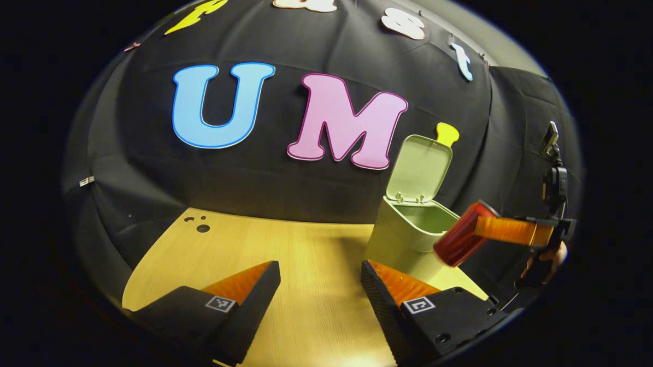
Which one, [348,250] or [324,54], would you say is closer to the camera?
[324,54]

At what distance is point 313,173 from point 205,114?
0.39m

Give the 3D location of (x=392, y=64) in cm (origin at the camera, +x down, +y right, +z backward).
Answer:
(-41.7, 20.7, -39.5)

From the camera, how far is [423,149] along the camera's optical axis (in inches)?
15.83

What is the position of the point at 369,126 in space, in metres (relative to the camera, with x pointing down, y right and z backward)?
(-0.198, 0.131, -0.501)

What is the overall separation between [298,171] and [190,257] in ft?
1.51

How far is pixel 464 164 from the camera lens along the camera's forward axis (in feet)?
2.10

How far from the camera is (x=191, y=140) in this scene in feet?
1.24

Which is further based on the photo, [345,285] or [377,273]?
[345,285]

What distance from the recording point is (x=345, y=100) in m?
0.44

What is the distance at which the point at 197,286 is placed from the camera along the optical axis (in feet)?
0.89

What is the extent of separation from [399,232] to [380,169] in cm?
29.8

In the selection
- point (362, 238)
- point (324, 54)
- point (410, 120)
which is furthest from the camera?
point (362, 238)

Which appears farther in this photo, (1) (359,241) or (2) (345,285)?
(1) (359,241)

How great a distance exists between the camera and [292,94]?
40.0cm

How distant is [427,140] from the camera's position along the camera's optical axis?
1.287 feet

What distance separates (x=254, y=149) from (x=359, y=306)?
0.57 metres

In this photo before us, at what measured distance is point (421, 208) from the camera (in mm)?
469

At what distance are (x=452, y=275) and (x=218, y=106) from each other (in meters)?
0.99

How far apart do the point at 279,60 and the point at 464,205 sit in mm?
1057

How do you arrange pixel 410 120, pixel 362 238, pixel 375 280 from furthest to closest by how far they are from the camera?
pixel 362 238 > pixel 410 120 > pixel 375 280

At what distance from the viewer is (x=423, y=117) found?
49.3cm

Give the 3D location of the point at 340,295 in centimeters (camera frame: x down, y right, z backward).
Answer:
(33.2, 4.0, -36.9)
